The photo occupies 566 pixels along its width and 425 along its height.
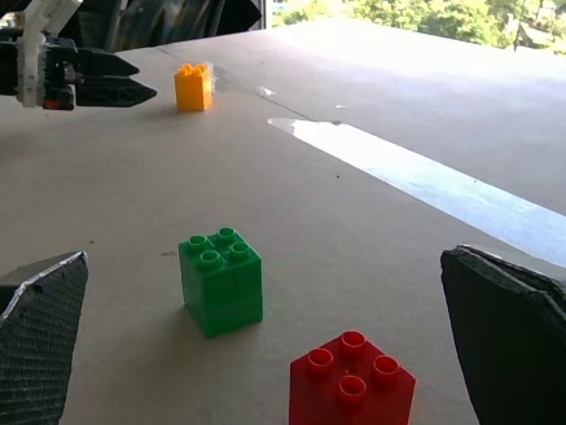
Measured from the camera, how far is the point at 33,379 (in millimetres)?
72

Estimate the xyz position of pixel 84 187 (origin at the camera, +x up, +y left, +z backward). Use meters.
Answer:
(0.020, 0.156, -0.388)

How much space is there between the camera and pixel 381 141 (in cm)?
46.0

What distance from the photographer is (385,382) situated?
17.9 cm

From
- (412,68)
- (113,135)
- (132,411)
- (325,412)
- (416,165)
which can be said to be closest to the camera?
(325,412)

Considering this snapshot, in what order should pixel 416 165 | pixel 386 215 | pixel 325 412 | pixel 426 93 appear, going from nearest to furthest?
pixel 325 412 → pixel 386 215 → pixel 416 165 → pixel 426 93

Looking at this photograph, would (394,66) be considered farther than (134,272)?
Yes

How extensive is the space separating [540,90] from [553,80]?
1.67 inches

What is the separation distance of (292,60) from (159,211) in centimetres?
43.5

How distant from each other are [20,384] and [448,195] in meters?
0.344

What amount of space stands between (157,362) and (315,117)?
338 millimetres

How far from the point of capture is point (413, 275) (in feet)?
0.964

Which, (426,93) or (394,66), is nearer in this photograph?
(426,93)

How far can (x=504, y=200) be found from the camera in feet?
1.208

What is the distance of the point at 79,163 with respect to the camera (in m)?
0.427

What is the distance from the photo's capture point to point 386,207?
0.360 metres

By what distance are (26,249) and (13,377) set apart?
279 mm

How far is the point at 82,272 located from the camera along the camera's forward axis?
0.319ft

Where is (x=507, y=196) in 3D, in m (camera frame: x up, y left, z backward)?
(0.011, -0.154, -0.372)

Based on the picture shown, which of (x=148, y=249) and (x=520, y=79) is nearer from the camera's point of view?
(x=148, y=249)

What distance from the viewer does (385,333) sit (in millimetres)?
255

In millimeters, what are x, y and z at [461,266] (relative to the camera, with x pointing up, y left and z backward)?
(-10, -32, -97)

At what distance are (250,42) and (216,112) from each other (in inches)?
13.46
